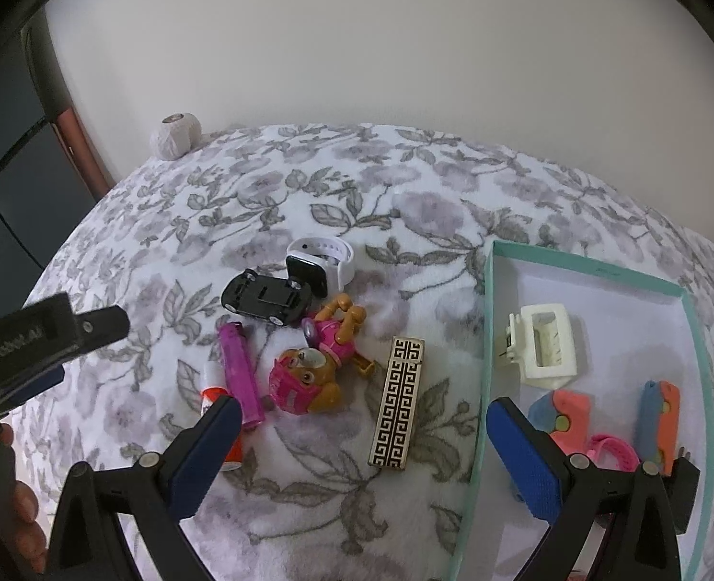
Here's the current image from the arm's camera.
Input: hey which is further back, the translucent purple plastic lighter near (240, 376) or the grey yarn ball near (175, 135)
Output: The grey yarn ball
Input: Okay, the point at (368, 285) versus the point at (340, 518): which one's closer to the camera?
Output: The point at (340, 518)
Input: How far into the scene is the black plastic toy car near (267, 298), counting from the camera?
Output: 0.200 metres
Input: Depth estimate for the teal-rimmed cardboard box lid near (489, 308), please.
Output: 0.177 metres
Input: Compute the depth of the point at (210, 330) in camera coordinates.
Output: 0.220 metres
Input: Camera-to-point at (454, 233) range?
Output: 0.249 metres
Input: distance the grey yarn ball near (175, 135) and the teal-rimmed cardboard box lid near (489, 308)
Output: 0.603 metres
